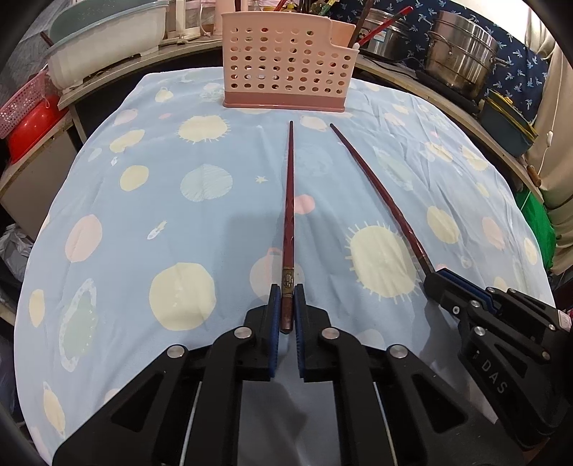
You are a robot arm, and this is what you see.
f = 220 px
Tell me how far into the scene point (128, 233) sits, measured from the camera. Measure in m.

Around 0.143 metres.

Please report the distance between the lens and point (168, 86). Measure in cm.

Around 30.6 centimetres.

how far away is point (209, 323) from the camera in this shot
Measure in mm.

Around 116 millimetres.

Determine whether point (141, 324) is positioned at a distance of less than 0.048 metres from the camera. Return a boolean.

False

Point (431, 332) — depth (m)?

Around 0.122 metres.

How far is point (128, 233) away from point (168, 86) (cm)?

Around 33.8 centimetres.

